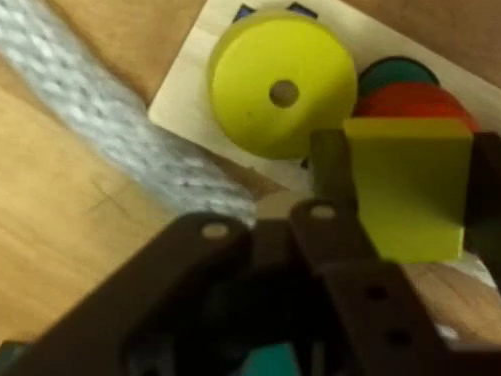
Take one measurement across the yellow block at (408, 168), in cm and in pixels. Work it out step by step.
Real size ≈ 3.4 cm
Endpoints: (408, 117), (408, 262)
Size in pixels = 262 - 117 = 145 px
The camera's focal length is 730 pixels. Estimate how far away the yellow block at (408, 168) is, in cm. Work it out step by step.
Distance from the camera = focal length × real size / size in pixels = 730 × 3.4 / 145 = 17.1 cm
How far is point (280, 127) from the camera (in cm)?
18.0
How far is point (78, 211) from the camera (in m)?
0.213
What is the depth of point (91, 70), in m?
0.192
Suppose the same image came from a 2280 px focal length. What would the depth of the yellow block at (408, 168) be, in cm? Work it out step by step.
Distance from the camera = focal length × real size / size in pixels = 2280 × 3.4 / 145 = 53.5 cm
